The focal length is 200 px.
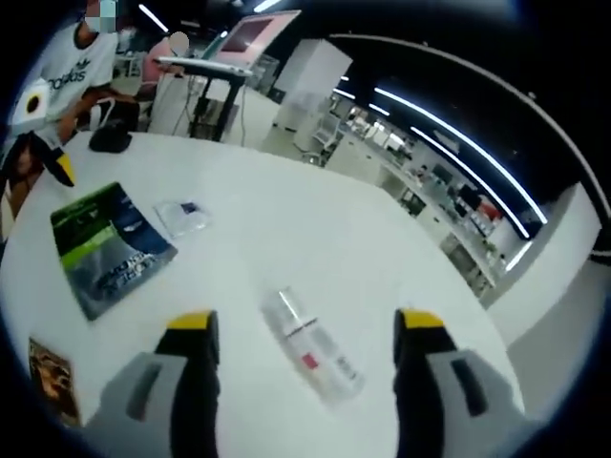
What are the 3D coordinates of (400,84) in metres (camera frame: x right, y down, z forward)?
(2.149, -3.172, 3.271)

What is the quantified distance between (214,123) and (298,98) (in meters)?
2.484

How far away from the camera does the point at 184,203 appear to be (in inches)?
8.94

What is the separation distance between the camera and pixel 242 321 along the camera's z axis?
0.523 ft

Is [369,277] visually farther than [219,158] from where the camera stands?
No

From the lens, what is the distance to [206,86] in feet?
3.389

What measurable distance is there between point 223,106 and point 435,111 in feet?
14.759

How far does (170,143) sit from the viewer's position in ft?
1.022

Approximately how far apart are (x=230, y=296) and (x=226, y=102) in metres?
0.692

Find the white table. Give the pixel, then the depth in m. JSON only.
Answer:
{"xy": [315, 238], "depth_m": 0.316}

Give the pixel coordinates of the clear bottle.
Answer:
(311, 346)

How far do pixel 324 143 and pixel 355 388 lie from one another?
10.676 ft

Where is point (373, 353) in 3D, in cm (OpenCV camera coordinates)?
(8.2, 15.2, 19.3)

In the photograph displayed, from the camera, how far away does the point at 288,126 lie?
3.888 meters

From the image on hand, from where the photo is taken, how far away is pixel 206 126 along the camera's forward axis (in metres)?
1.736

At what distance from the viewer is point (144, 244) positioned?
0.496 feet

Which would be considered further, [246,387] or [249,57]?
[249,57]

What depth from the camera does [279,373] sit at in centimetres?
13.6

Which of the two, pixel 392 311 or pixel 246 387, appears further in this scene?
pixel 392 311
